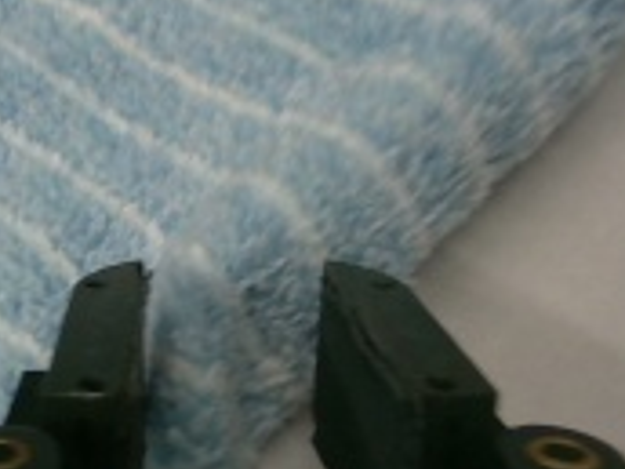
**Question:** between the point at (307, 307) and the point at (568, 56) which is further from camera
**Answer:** The point at (568, 56)

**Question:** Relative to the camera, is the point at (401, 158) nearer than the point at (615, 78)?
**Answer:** Yes

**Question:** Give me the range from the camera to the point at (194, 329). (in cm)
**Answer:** 9.1 cm

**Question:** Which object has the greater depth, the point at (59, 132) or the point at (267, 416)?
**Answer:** The point at (59, 132)

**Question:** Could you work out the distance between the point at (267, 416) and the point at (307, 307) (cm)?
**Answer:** 1.5 cm

